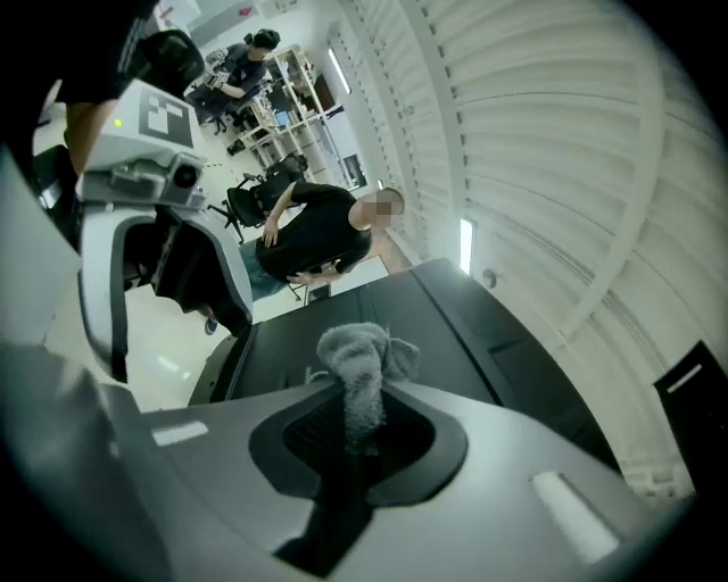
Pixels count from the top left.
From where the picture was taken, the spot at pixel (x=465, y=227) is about 145.2cm away.
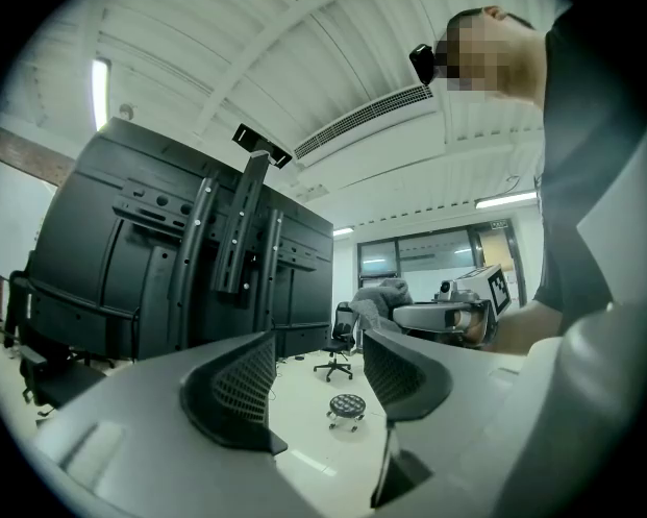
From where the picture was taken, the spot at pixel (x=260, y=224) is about 48.8cm away.
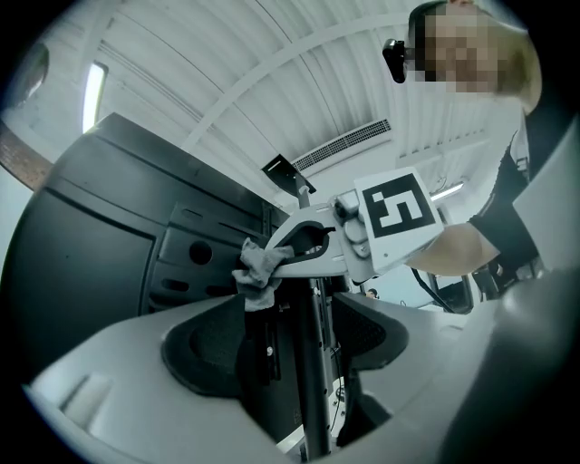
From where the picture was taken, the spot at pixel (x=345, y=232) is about 13.7cm away.
